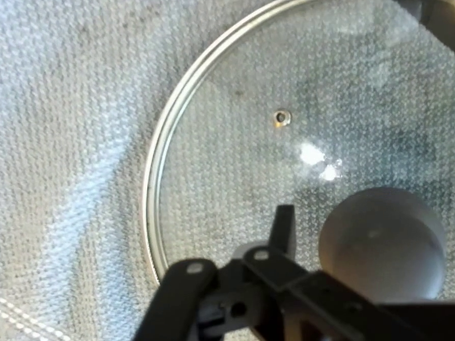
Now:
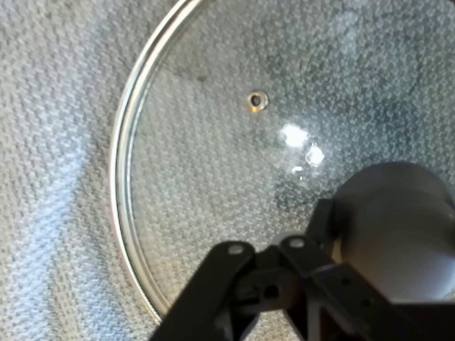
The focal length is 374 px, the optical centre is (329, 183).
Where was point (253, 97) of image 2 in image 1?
[279, 114]
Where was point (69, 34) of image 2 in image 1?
[138, 42]
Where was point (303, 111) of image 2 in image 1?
[320, 133]
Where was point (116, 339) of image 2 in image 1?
[123, 308]
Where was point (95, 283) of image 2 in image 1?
[115, 254]
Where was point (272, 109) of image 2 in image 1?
[294, 127]
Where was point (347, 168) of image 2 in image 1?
[351, 188]
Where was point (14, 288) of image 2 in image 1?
[47, 247]
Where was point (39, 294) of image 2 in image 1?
[67, 256]
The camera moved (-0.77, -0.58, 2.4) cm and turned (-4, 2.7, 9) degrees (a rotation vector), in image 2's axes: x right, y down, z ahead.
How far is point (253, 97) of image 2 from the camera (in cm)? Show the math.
In image 1: (279, 114)
Lens distortion: small
With the camera's turn undone = (279, 114) rotated by (4, -2.7, -9) degrees = (248, 96)
Disparity in x = 248 - 253 = -5 px, too small to triangulate
Estimated depth ~ 18.1 cm
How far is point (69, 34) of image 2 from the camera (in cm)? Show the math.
In image 1: (138, 42)
Lens distortion: small
With the camera's turn undone = (138, 42) rotated by (4, -2.7, -9) degrees = (87, 42)
Disparity in x = 87 - 69 = 18 px
Pixels from centre = 87 - 329 = -242 px
Depth = (focal length * move right - pixels from centre * move ahead) / disparity = (374 * (-0.77) - (-242) * 2.4) / 18 = (-287.98 - (-580.8)) / 18 = 292.82 / 18 = 16.3 cm
